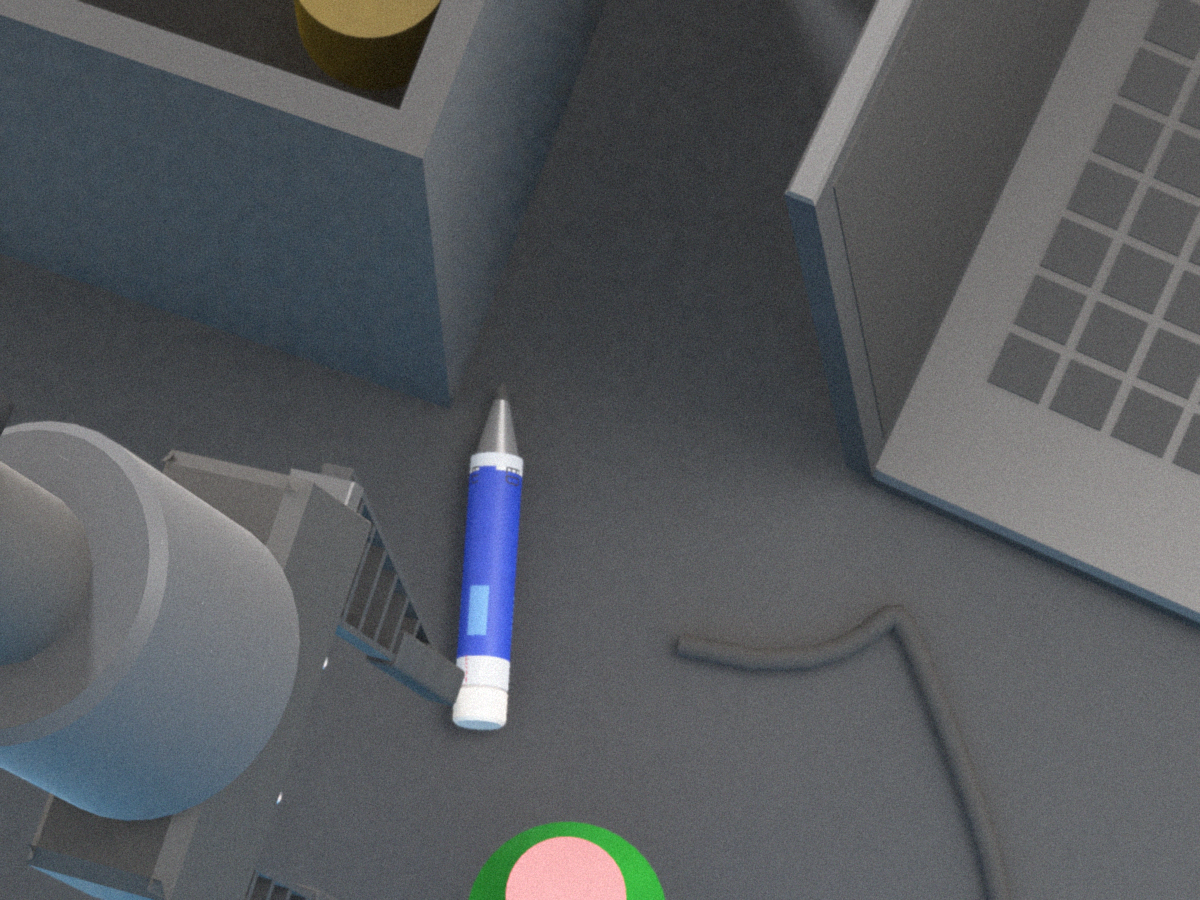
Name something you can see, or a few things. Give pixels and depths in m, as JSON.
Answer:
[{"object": "marker", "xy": [489, 572], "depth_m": 1.262}]

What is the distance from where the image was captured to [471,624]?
1259 millimetres

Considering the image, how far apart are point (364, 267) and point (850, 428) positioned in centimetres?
14.8

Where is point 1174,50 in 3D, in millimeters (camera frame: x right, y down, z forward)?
(166, -116, 1305)

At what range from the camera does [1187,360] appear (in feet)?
4.201

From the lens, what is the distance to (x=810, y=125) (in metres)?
1.313

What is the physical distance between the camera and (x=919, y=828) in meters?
1.258

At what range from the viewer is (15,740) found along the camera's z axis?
3.192 feet

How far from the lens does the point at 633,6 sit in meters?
1.322

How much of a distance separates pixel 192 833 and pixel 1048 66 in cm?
39.1

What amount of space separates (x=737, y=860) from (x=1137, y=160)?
0.764 ft

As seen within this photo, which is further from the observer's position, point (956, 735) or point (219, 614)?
point (956, 735)

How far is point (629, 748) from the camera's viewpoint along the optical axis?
4.147 feet

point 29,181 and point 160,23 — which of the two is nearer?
point 29,181

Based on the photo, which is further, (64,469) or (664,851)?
(664,851)

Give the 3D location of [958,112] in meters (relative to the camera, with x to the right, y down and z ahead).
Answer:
(0.095, -0.089, 1.192)

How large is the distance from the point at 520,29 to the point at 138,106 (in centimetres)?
10.8

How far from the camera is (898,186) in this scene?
115.6 centimetres
